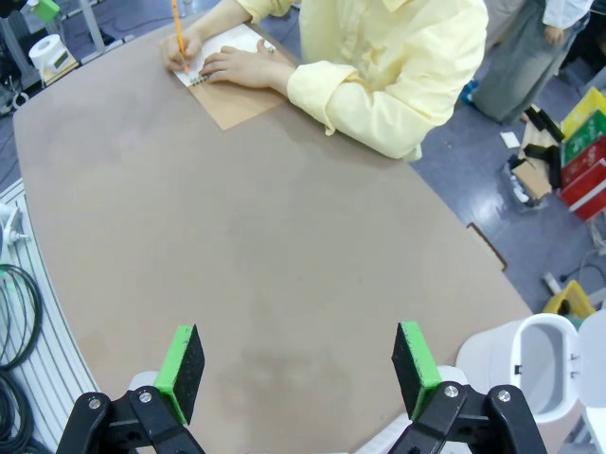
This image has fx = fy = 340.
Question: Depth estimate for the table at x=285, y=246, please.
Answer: I'd estimate 48.7 centimetres.

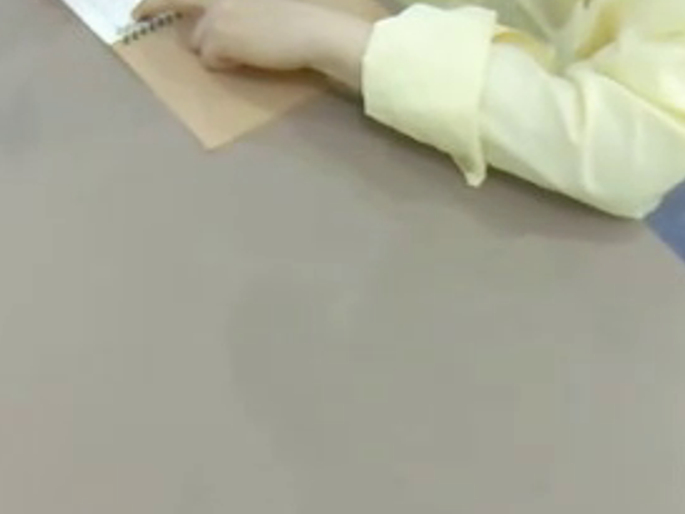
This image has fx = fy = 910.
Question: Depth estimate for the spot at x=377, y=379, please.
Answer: I'd estimate 56.8 centimetres.

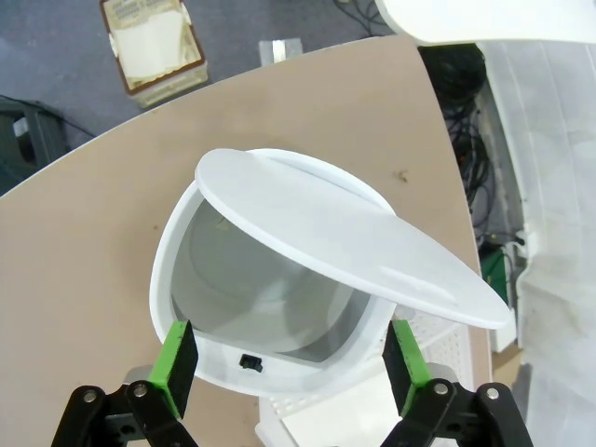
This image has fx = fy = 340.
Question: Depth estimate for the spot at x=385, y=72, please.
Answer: I'd estimate 30.3 centimetres.

